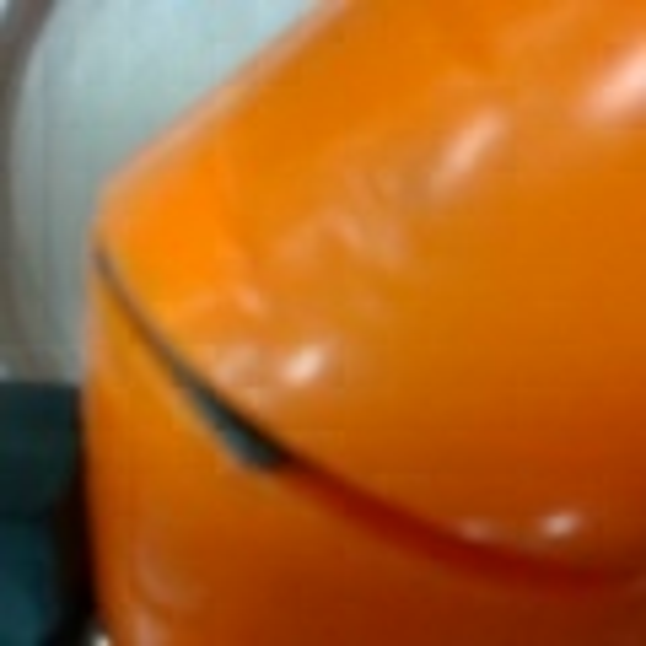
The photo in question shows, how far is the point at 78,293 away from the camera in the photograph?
0.117 m

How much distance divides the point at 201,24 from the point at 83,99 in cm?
1.9

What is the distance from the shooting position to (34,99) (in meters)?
0.112

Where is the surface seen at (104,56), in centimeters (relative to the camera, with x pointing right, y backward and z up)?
(-3.3, -11.1, 3.9)

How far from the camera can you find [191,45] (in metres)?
0.110

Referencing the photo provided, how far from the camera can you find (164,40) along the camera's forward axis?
0.110 metres

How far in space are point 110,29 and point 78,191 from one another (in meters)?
0.022

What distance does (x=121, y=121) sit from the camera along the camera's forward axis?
113mm

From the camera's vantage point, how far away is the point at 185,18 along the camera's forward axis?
0.109 meters

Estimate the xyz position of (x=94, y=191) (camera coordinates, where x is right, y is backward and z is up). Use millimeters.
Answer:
(-36, -116, 22)

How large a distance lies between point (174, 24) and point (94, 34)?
1.1 cm

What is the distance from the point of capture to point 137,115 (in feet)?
0.371

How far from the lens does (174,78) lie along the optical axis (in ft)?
0.366

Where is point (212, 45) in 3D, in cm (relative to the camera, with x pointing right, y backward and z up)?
(-1.8, -11.0, 4.1)

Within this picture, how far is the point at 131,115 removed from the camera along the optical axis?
113mm

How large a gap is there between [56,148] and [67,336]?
0.026m

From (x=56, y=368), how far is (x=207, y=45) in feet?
0.165
